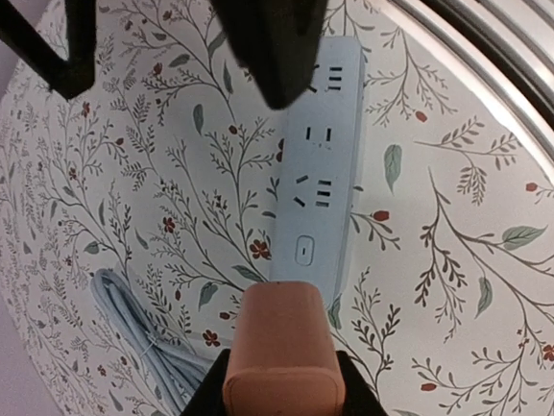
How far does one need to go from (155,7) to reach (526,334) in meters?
0.43

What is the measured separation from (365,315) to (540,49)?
223 millimetres

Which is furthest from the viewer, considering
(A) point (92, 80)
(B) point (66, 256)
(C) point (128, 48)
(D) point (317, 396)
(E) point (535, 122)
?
(B) point (66, 256)

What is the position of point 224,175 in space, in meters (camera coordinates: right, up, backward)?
(-0.041, 0.025, -0.249)

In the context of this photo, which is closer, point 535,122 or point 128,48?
point 535,122

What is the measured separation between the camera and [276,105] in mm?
64

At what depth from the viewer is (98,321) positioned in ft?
1.08

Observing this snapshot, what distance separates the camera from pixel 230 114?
244 millimetres

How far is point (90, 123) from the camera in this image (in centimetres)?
31.2

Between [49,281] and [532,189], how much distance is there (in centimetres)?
52.9

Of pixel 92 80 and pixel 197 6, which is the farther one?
pixel 197 6

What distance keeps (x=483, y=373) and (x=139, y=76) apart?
1.261ft

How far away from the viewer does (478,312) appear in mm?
183

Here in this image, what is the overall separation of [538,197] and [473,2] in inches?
5.51

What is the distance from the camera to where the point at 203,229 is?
0.851ft

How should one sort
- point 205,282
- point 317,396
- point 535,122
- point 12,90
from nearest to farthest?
point 317,396, point 535,122, point 205,282, point 12,90

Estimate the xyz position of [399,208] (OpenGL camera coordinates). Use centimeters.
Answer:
(7.9, -0.1, -20.1)

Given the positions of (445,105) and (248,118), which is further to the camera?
(248,118)

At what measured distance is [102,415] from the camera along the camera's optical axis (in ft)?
1.17

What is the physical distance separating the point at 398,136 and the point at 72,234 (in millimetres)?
357

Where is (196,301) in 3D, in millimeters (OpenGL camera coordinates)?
(-69, -80, -267)

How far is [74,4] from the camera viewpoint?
9.4 cm

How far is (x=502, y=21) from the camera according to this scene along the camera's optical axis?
162 mm
